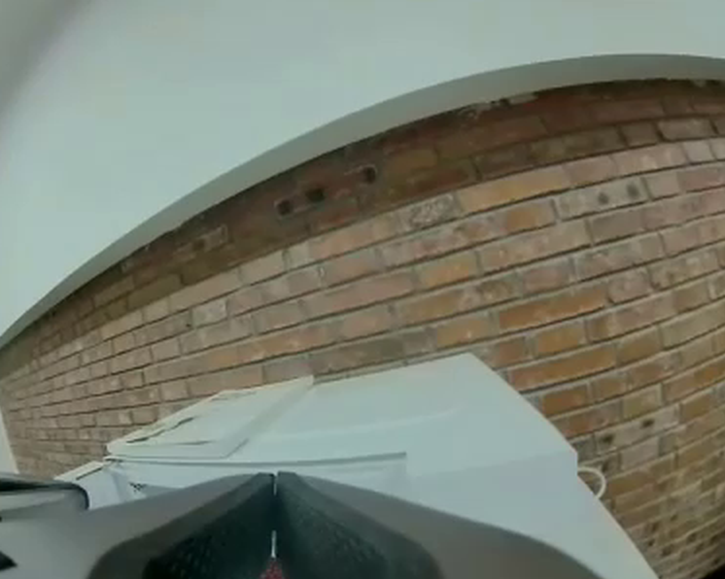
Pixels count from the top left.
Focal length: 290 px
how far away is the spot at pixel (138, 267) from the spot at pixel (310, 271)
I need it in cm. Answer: 53.3 cm.
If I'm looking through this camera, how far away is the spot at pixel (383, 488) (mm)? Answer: 185 mm.
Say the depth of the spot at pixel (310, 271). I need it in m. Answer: 0.622 m.
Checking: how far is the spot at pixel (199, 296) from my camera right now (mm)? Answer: 660 mm.
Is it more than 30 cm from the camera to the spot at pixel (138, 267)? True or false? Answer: True.
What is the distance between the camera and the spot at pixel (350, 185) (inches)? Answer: 24.3 in.
